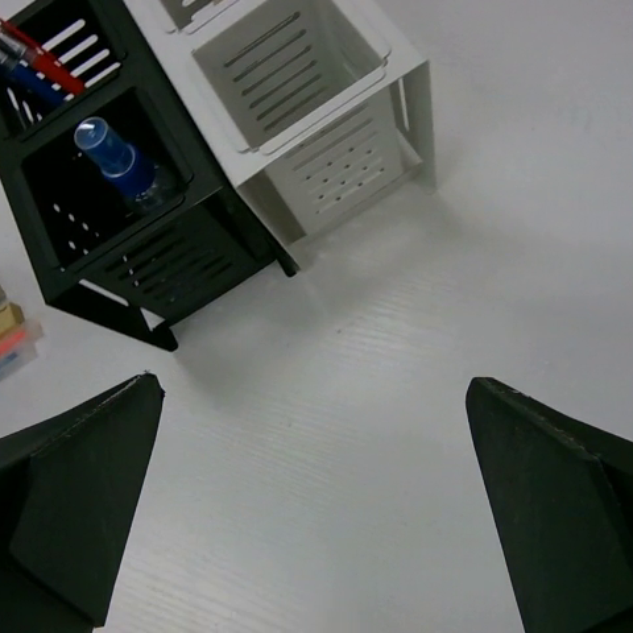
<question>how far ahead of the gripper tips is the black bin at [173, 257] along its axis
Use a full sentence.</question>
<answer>Looking down the gripper's axis, the fingertips are behind the black bin by 13.1 cm.</answer>
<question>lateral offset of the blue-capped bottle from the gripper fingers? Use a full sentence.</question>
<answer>To be in line with the blue-capped bottle, the fingertips should slide 8.8 cm to the left.</answer>
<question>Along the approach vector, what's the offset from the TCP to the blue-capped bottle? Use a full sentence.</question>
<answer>The forward distance from the fingertips along the approach axis to the blue-capped bottle is 14.6 cm.</answer>
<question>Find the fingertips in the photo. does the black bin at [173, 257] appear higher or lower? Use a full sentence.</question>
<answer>In the photo, the black bin at [173, 257] appears higher than the fingertips.</answer>
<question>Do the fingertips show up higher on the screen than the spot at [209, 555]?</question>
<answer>Yes.</answer>
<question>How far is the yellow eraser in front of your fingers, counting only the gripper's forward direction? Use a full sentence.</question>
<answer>The remaining forward travel before the fingers are even with the yellow eraser is 17.8 cm.</answer>
